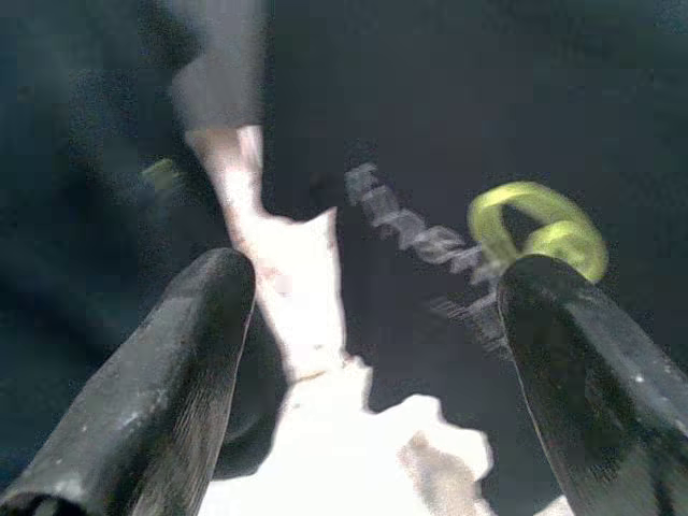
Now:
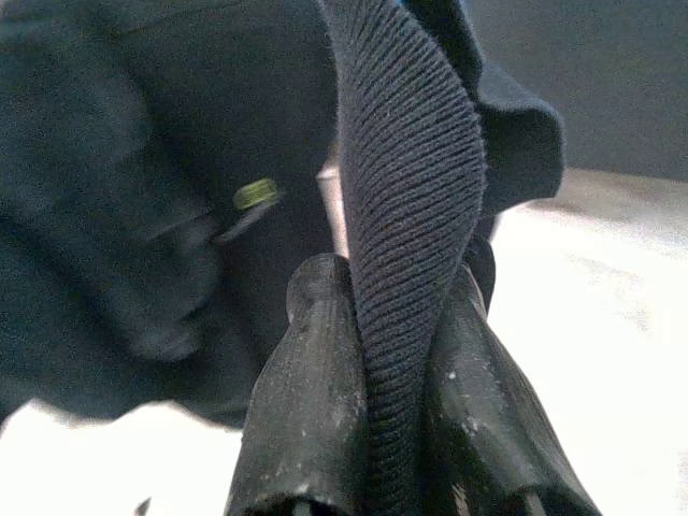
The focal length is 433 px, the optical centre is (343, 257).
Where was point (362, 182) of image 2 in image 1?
moved
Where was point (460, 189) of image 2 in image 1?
moved
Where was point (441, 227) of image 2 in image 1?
moved
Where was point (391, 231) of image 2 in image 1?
moved
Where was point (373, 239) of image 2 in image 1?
moved
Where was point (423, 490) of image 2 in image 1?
on the gripper
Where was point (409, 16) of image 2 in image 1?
moved
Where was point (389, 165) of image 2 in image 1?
moved
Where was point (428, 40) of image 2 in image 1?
moved
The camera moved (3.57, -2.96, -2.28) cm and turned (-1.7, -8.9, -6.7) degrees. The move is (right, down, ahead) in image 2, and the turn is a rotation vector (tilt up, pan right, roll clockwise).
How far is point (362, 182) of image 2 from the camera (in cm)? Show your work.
In image 1: it moved, so can't triangulate
Depth by eye ≈ 6.5 cm
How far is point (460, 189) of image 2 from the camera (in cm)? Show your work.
In image 1: it moved, so can't triangulate
Depth by eye ≈ 6.1 cm
